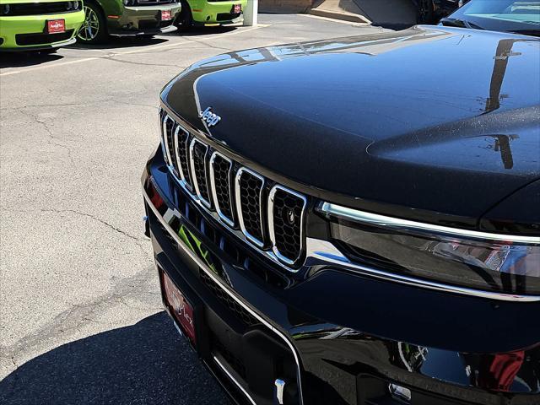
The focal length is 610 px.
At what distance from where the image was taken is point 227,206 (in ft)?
6.04

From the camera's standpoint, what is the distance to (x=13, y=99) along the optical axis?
274 inches

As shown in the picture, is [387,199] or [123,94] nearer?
[387,199]

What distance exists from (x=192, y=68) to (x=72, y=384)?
1423 millimetres

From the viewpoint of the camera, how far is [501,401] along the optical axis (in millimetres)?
1244

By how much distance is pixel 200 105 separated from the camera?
6.67ft

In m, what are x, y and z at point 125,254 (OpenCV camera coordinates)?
(-0.86, 0.31, 3.59)

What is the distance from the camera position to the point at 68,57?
9430 millimetres

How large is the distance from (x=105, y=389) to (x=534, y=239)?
1.91m

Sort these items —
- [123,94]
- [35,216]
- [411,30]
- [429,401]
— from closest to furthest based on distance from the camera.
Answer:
[429,401]
[411,30]
[35,216]
[123,94]

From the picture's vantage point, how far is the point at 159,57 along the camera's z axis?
32.0ft

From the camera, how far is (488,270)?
1321mm

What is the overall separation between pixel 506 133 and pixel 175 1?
423 inches

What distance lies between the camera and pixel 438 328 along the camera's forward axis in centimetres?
128

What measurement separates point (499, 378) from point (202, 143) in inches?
43.7

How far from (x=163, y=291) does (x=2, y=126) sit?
14.3ft

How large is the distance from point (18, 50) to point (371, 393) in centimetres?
831

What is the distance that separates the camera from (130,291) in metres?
3.21

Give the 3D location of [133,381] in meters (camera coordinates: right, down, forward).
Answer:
(-0.58, 0.76, 2.57)

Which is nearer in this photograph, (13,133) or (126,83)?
(13,133)

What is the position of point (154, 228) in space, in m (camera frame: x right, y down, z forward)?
(-0.44, 0.10, 2.29)

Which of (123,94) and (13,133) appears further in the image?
(123,94)

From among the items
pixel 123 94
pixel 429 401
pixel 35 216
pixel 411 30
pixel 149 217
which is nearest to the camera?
pixel 429 401
